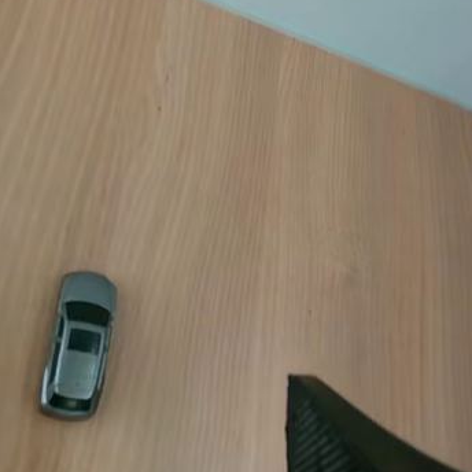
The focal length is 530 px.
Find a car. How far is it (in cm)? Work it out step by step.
Pixel: (73, 382)
Endpoints: (65, 417), (94, 273)
Size in the image = √((94 − 65)² + (417 − 273)²) = 147 px
Real size ≈ 6.6 cm
Distance = focal length × real size ÷ size in the image = 530 × 6.6 ÷ 147 = 23.8 cm
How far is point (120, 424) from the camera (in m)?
0.25
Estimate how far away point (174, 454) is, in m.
0.25
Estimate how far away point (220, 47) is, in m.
0.35
